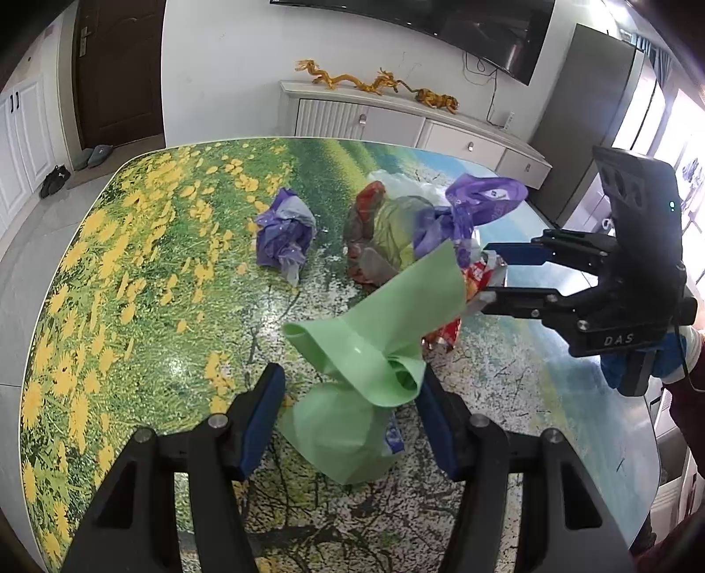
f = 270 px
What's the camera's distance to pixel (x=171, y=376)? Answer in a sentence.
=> Measured from the camera, pixel (x=171, y=376) is 11.4cm away.
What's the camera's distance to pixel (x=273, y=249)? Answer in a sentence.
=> Measured from the camera, pixel (x=273, y=249) is 15.3cm away.
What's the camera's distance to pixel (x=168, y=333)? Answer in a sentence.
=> Measured from the camera, pixel (x=168, y=333) is 12.8cm away.
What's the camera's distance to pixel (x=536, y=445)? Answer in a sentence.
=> Measured from the camera, pixel (x=536, y=445) is 6.2cm away.
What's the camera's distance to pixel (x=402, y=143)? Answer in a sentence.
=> Measured from the camera, pixel (x=402, y=143) is 110.6cm away.
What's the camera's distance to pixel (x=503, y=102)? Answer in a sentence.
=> Measured from the camera, pixel (x=503, y=102) is 122.8cm away.
